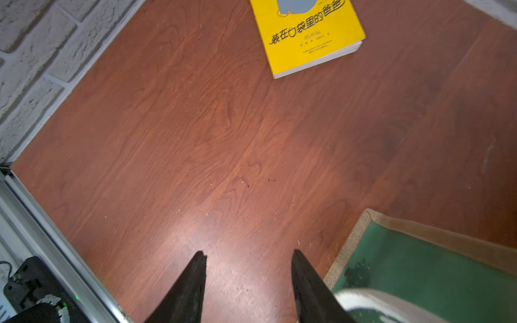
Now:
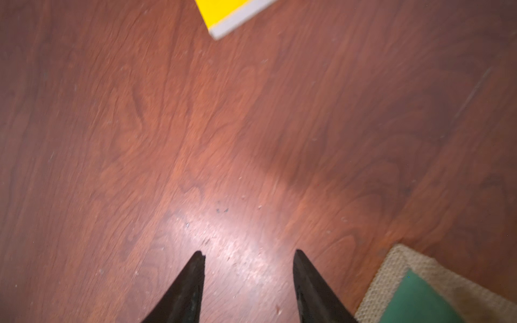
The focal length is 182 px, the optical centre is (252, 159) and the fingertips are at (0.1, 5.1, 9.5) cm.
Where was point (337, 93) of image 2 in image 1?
[342, 127]
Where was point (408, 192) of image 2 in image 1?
[373, 182]
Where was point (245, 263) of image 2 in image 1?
[281, 213]
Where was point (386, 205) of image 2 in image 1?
[362, 188]
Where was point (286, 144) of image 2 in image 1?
[313, 149]
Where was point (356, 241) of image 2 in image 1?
[346, 205]
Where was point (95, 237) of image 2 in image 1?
[182, 187]
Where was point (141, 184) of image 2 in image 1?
[222, 157]
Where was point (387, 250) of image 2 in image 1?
[361, 212]
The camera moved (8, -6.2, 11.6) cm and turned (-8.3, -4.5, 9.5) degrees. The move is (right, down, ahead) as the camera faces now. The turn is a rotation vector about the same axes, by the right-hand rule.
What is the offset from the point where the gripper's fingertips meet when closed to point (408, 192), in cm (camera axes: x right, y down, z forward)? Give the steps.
Match in image 1: (373, 182)
Lens distortion: small
With the camera's turn undone = (373, 182) rotated by (8.3, 4.5, -9.5) degrees = (395, 134)
Shift in y = 134 - 192 = -58 px
Pixels from centre = 134 - 159 = -25 px
Depth = (focal length · move down - pixels from centre · move ahead) / shift = (182 · (-6.2) - (-25) · 11.6) / (-58) = (-1128.4 - (-290)) / (-58) = -838.4 / (-58) = 14.5 cm
Right of the camera ≈ 12.5 cm
Down from the camera ≈ 2.4 cm
From the fingertips = (right, down, depth) - fingertips = (12.5, 2.4, 14.5) - (0.1, 5.1, 9.5) = (12.4, -2.7, 5.0) cm
If I closed now, would that point be between the fingertips? no
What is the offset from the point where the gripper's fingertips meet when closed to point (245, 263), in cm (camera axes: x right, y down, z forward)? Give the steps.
Match in image 1: (281, 213)
Lens distortion: small
With the camera's turn undone = (281, 213) rotated by (8.3, 4.5, -9.5) degrees = (301, 180)
Shift in y = 180 - 263 = -83 px
Pixels from centre = 180 - 159 = 21 px
Depth = (focal length · move down - pixels from centre · move ahead) / shift = (182 · (-6.2) - 21 · 11.6) / (-83) = (-1128.4 - 243.6) / (-83) = -1372 / (-83) = 16.5 cm
Right of the camera ≈ -0.6 cm
Down from the camera ≈ 8.8 cm
From the fingertips = (right, down, depth) - fingertips = (-0.6, 8.8, 16.5) - (0.1, 5.1, 9.5) = (-0.7, 3.7, 7.0) cm
If I closed now, would that point be between the fingertips? no
